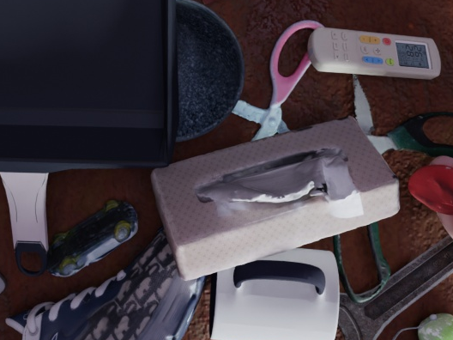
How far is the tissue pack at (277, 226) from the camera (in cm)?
61.7
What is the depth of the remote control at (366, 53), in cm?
70.4
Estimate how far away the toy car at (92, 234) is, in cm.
67.2
